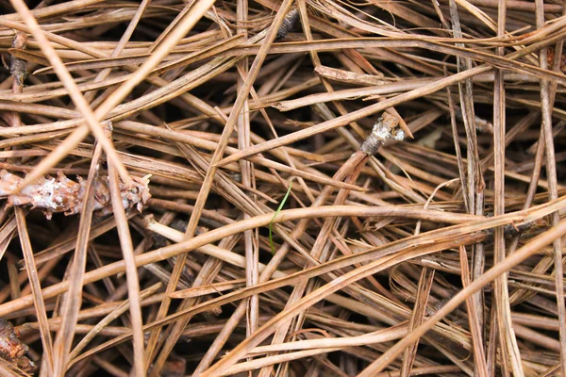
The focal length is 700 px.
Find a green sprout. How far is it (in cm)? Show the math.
Pixel: (274, 218)
Edge pixels: (272, 253), (291, 181)
Span in pixels = sqrt((291 - 272)^2 + (253 - 181)^2) = 74 px
Real span: about 1.3 cm
Depth = focal length * real span / span in pixels = 700 * 1.3 / 74 = 12.3 cm
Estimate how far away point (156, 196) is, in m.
0.128
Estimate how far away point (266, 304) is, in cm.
12.6
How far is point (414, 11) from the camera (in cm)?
13.0
